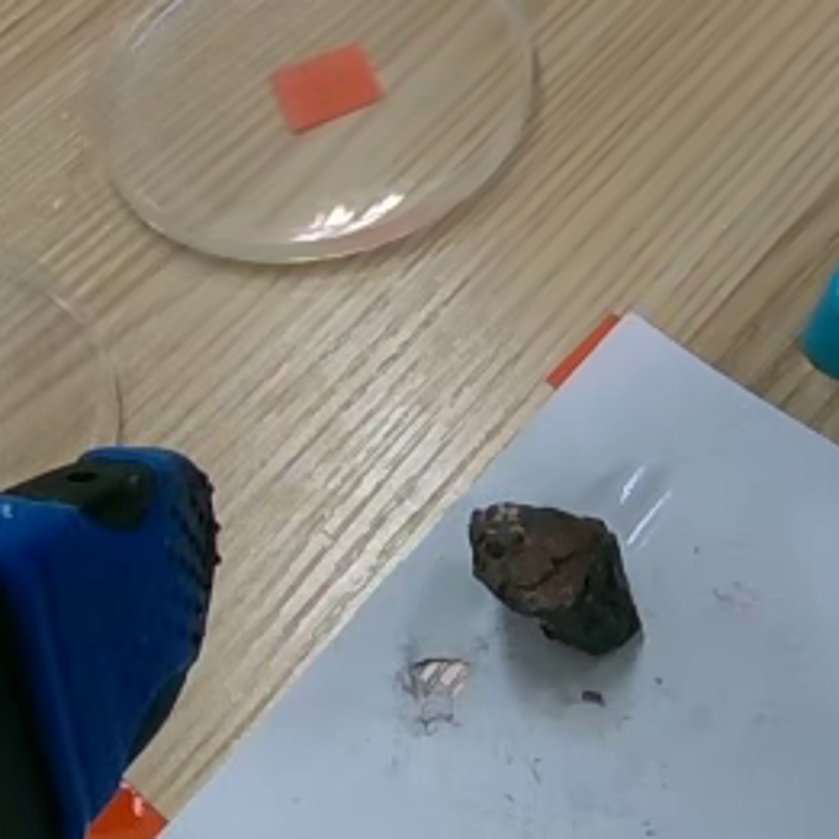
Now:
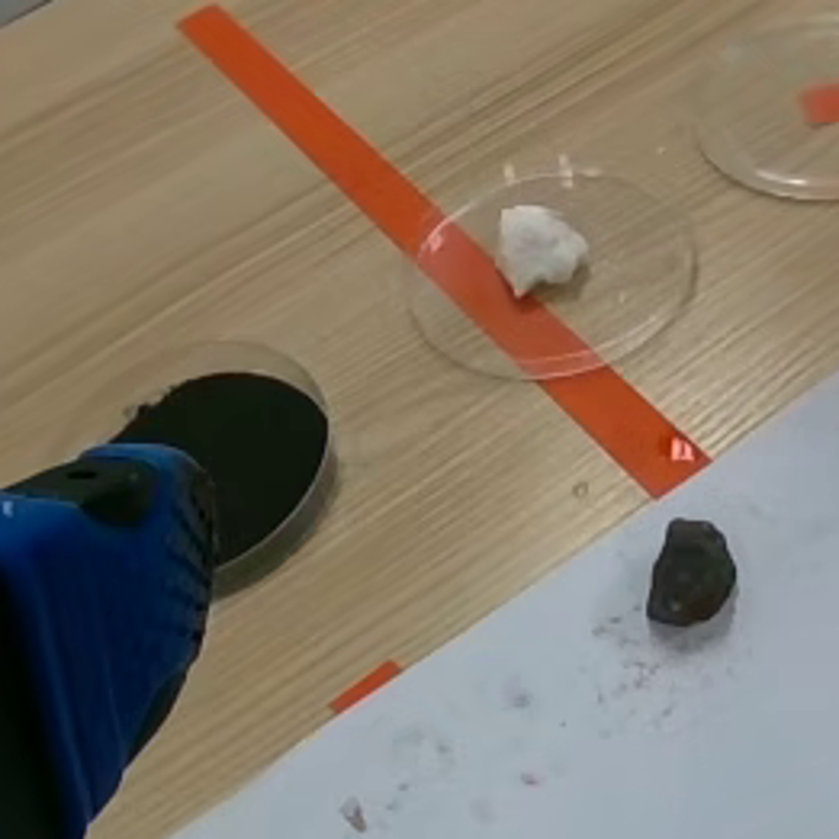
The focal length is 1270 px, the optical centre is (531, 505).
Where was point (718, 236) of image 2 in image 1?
[155, 353]
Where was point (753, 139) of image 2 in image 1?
[203, 167]
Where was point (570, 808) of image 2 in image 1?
out of view
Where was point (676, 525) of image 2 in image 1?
out of view
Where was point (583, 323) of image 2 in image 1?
out of view
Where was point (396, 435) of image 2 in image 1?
out of view
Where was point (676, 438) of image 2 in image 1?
hidden
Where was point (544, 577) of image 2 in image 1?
out of view
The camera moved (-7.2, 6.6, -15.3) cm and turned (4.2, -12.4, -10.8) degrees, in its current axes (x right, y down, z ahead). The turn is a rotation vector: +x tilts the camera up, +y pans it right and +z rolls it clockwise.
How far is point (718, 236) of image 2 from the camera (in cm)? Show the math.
Same point in image 1: (155, 353)
Lens distortion: small
Corrected for the turn = (155, 353) rotated by (-4.2, 12.4, 10.8) degrees = (465, 411)
Shift in x = 465 - 718 = -253 px
Pixels from centre = 465 - 531 = -66 px
Depth = (focal length * move right - pixels from centre * move ahead) / shift = (1270 * (-7.2) - (-66) * (-15.3)) / (-253) = (-9144 - 1009.8) / (-253) = -10153.8 / (-253) = 40.1 cm
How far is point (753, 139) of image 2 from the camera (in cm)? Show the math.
Same point in image 1: (203, 167)
Lens distortion: small
Corrected for the turn = (203, 167) rotated by (-4.2, 12.4, 10.8) degrees = (543, 245)
Shift in x = 543 - 753 = -210 px
Pixels from centre = 543 - 531 = 12 px
Depth = (focal length * move right - pixels from centre * move ahead) / shift = (1270 * (-7.2) - 12 * (-15.3)) / (-210) = (-9144 - (-183.6)) / (-210) = -8960.4 / (-210) = 42.7 cm
